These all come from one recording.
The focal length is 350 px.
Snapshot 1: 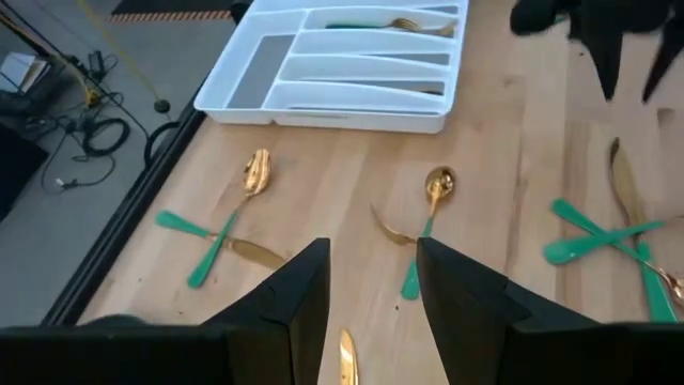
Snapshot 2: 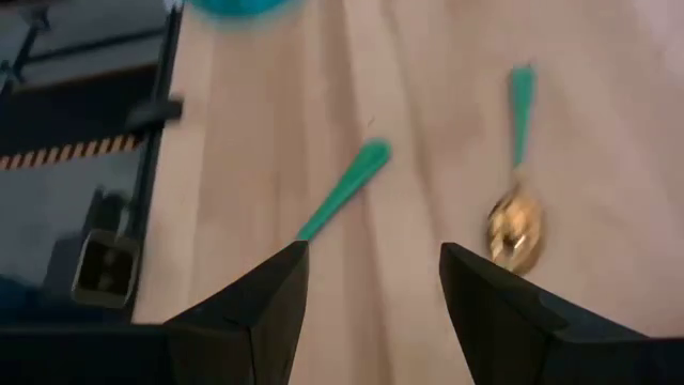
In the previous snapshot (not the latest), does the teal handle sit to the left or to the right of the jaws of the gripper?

left

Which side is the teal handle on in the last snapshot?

right

